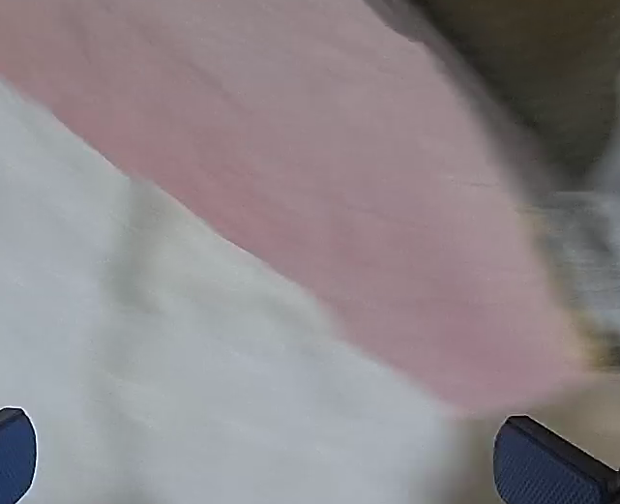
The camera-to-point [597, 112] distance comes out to 211 cm.
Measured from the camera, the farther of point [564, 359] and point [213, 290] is point [564, 359].
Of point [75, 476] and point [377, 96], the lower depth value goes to point [75, 476].
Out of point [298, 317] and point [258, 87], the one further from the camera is point [258, 87].
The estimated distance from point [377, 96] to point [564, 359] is 31 cm.
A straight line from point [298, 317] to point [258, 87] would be 18 cm long.
